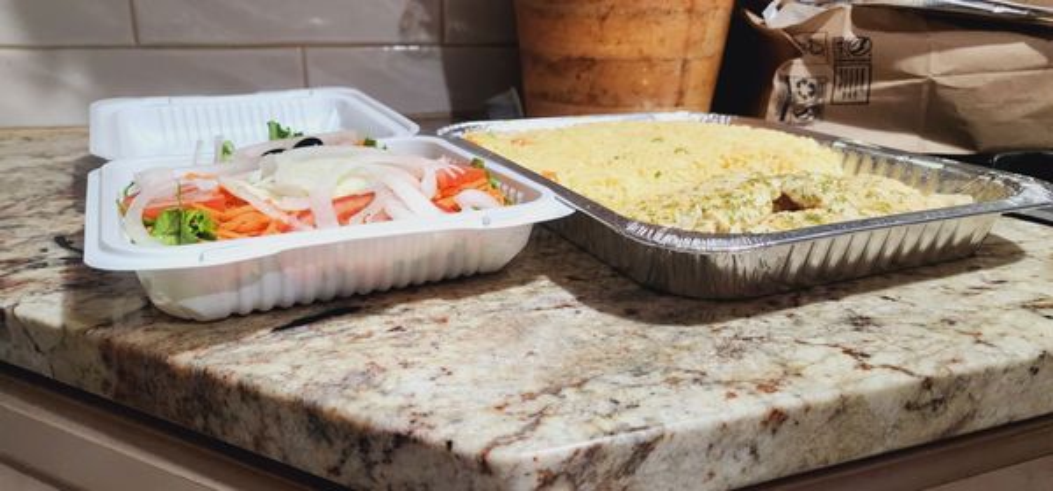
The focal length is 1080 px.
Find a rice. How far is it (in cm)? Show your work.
Position in the image: (708, 174)
Endpoints: (465, 135), (967, 199)
Apparent span = √((967 − 465)² + (199 − 135)²) = 506 px
True span ≈ 28.3 cm
Depth = focal length × true span ÷ apparent span = 1080 × 28.3 ÷ 506 = 60.4 cm
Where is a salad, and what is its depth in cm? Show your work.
Position in the image: (297, 188)
Endpoints: (118, 202), (490, 177)
Apparent span = √((490 − 118)² + (202 − 177)²) = 373 px
True span ≈ 16.9 cm
Depth = focal length × true span ÷ apparent span = 1080 × 16.9 ÷ 373 = 48.9 cm
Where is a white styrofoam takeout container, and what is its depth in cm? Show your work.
Position in the image: (302, 251)
Endpoints: (85, 241), (569, 213)
Apparent span = √((569 − 85)² + (241 − 213)²) = 485 px
True span ≈ 20.2 cm
Depth = focal length × true span ÷ apparent span = 1080 × 20.2 ÷ 485 = 45.0 cm
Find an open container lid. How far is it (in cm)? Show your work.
Position in the image: (230, 120)
Endpoints: (90, 130), (413, 123)
Apparent span = √((413 − 90)² + (130 − 123)²) = 323 px
True span ≈ 22.7 cm
Depth = focal length × true span ÷ apparent span = 1080 × 22.7 ÷ 323 = 75.9 cm
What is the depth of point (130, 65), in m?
0.82
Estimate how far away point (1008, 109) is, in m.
0.77
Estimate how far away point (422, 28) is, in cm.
89.2
